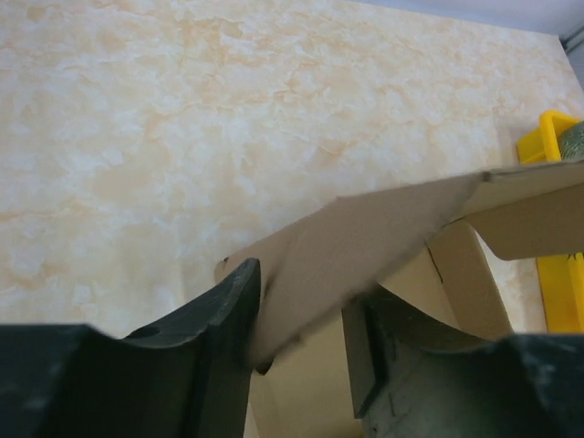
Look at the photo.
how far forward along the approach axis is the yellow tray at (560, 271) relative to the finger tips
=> Approx. 14.9 centimetres.
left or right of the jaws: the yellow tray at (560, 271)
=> Hmm, right.
